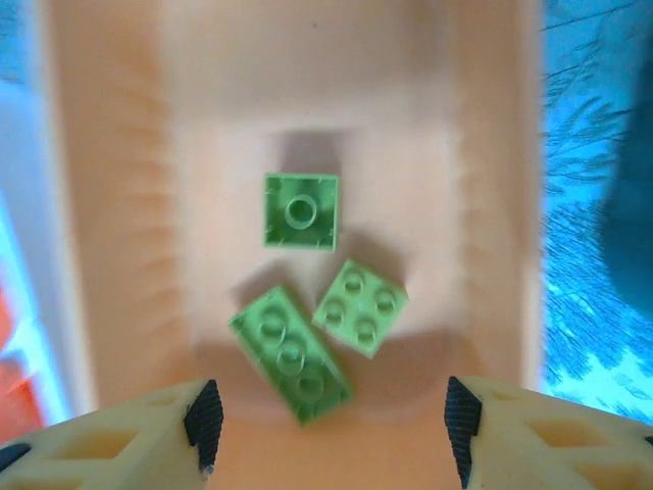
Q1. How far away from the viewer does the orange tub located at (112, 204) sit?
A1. approx. 17.0 cm

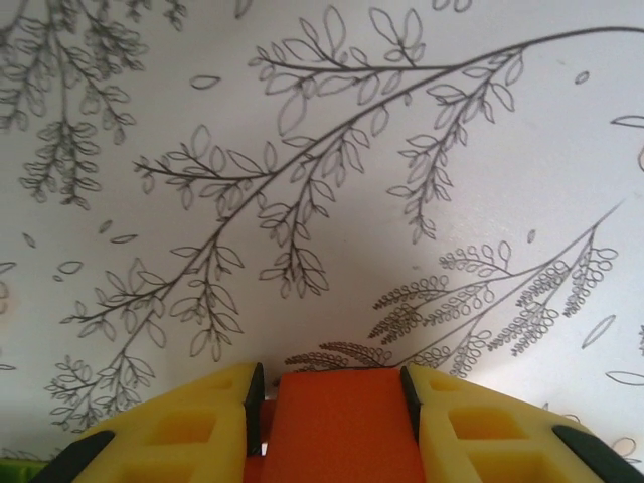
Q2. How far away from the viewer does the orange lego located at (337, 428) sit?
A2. approx. 7.8 cm

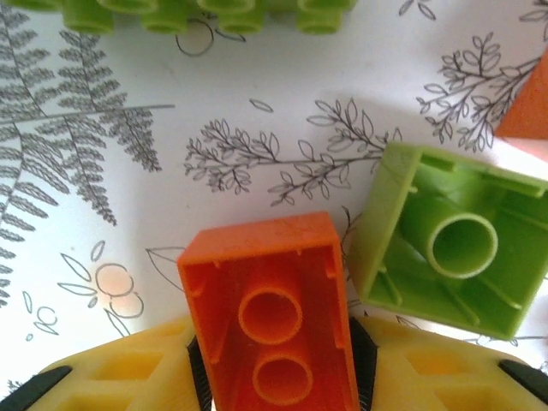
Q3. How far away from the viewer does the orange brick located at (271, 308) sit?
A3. approx. 7.6 cm

